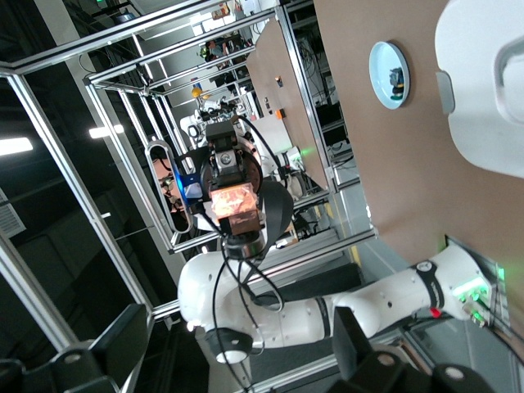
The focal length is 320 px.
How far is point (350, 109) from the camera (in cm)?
127.4
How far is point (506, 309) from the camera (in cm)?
76.4
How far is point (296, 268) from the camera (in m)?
1.53
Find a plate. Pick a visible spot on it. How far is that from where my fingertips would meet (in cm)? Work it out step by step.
Where the fingertips would meet: at (243, 313), depth ~ 16.4 cm
Plate: at (388, 65), depth ~ 85.3 cm
Ahead = object depth - fingertip depth = 85.3 - 16.4 = 68.9 cm
Right of the fingertips ~ 34.8 cm
Down from the fingertips ~ -41.8 cm
Straight-line distance = sqrt(ahead**2 + right**2 + down**2) = sqrt(68.9**2 + 34.8**2 + (-41.8)**2) = 87.8 cm
